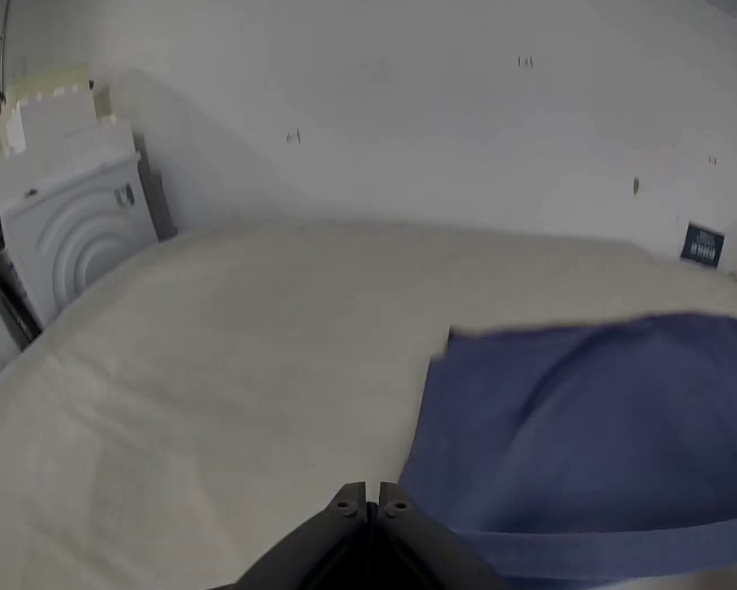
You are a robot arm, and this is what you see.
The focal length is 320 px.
Operator: Given the surface at (213, 396) and the surface at (284, 552), return the one closer to the camera. Return JSON.
Robot: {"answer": "surface at (284, 552)"}
Operator: Which is closer: the surface at (356, 434), the surface at (285, 98)? Return JSON.
Robot: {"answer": "surface at (356, 434)"}
Operator: What is the depth separation between the surface at (604, 427) and the surface at (420, 64), the farther of the two (centimetres)? Return JSON.
Robot: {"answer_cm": 46.3}
